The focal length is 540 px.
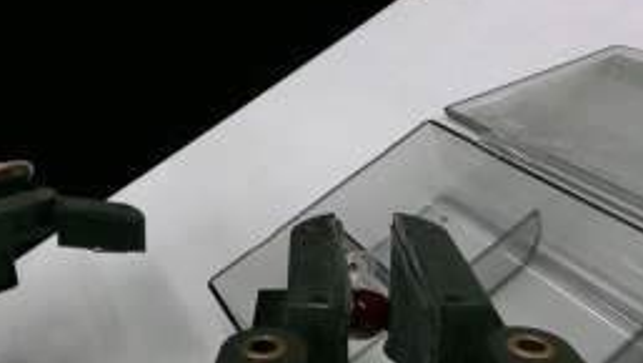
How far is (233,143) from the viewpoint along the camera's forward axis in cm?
37.7

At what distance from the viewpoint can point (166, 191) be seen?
0.366 m

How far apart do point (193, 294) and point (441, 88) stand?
189mm

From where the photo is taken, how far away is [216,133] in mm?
396

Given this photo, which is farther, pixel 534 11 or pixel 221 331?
pixel 534 11

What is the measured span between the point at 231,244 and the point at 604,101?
20.2 cm

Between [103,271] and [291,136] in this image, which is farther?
[291,136]

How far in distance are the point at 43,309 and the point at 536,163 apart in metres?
0.288

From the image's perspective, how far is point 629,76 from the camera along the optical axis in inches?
10.91

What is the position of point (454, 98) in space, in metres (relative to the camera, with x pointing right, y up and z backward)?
(0.078, 0.048, -0.324)

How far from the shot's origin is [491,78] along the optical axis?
324 millimetres

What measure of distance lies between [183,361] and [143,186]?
0.538 feet

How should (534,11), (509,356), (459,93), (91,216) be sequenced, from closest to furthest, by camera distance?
1. (509,356)
2. (91,216)
3. (459,93)
4. (534,11)

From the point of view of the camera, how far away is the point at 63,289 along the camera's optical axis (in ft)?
1.081

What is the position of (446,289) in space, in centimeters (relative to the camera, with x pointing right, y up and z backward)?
(1.7, -1.5, -7.3)

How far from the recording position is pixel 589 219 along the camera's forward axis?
187 millimetres

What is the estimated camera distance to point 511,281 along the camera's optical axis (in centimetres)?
21.8
